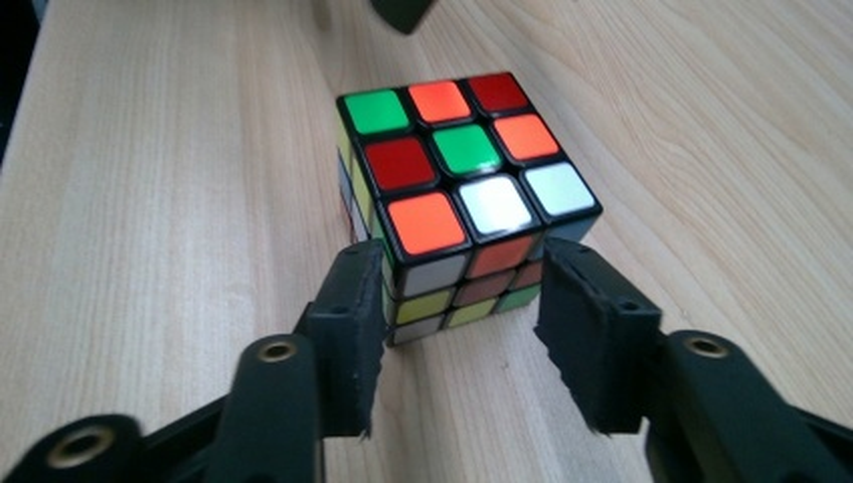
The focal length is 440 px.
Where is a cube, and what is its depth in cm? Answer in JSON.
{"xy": [457, 182], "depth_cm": 10.3}
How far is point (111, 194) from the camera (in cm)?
15.7
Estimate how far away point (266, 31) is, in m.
0.215
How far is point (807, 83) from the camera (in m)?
0.255
